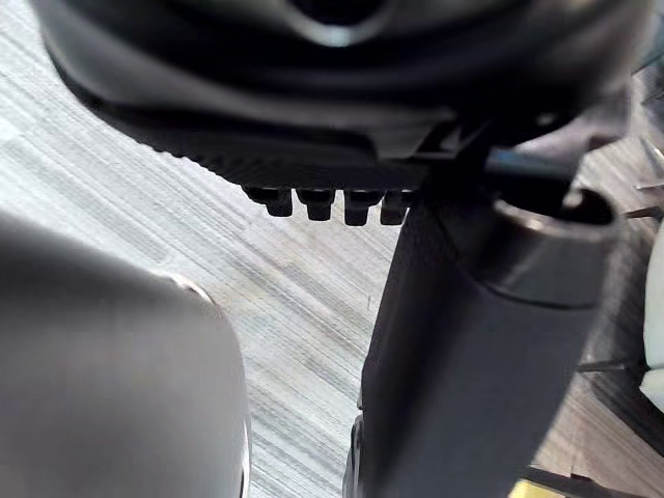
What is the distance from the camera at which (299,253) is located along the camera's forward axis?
653mm

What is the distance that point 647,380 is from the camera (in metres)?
0.699

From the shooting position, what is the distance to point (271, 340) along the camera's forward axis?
0.591 m

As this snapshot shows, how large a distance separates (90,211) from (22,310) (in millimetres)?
512

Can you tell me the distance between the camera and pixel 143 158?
0.589 m

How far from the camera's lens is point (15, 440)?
12.5 cm

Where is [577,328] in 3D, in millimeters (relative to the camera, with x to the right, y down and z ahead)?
(30, 8, 40)

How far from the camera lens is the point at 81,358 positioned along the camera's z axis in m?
0.130

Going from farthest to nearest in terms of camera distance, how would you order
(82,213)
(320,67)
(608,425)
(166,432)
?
(608,425) > (82,213) > (166,432) > (320,67)

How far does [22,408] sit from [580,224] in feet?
0.610

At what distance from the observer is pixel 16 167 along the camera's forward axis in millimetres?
512

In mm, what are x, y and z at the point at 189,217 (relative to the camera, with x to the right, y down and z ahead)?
(-298, -93, 592)

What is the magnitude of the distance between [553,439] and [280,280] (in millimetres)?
757

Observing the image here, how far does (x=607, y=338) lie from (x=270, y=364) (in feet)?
3.131

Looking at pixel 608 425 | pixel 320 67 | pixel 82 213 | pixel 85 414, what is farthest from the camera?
pixel 608 425

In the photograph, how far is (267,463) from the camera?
0.542 meters

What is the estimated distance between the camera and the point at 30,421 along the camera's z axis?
13.3 centimetres

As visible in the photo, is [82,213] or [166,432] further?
[82,213]

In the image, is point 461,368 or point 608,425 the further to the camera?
point 608,425

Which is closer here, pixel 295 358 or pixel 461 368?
pixel 461 368

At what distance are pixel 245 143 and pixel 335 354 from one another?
0.616 meters

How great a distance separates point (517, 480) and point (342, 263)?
0.631 metres

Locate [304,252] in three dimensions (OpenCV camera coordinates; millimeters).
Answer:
(-87, -29, 658)
